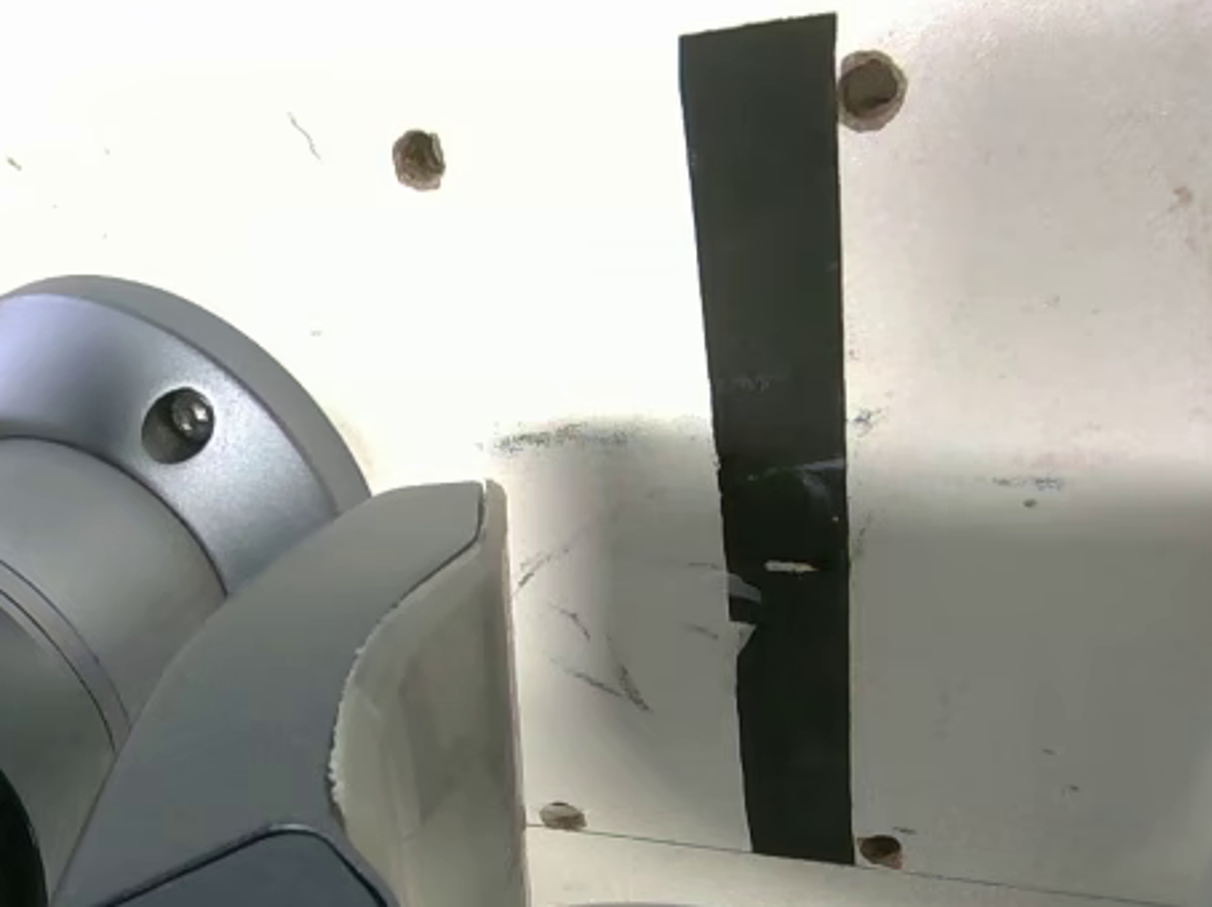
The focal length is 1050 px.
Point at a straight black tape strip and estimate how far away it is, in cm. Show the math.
Location: (780, 433)
Edge pixels: (714, 442), (845, 438)
Span in pixels = √((845 − 714)² + (442 − 438)²) = 131 px
True span ≈ 2.0 cm
Depth = focal length × true span / span in pixels = 1050 × 2.0 / 131 = 16.0 cm
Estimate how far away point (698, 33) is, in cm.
13.6
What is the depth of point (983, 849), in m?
0.192
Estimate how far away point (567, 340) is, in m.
0.166
